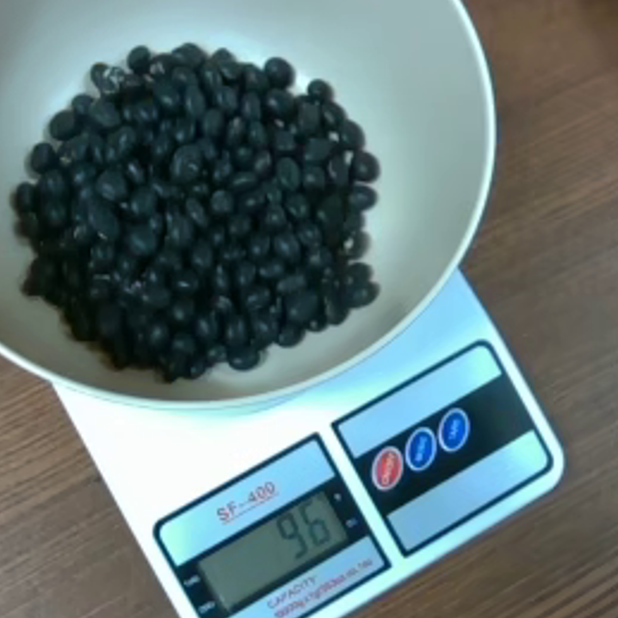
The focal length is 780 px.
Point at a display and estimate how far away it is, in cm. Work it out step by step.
Position in the image: (301, 535)
Edges: (211, 585), (336, 514)
Span in pixels = √((336 − 211)² + (585 − 514)²) = 144 px
Physical span ≈ 5.1 cm
Depth = focal length × physical span ÷ span in pixels = 780 × 5.1 ÷ 144 = 27.6 cm
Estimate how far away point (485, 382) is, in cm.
29.0
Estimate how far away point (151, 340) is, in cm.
25.2
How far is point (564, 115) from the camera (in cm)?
33.5
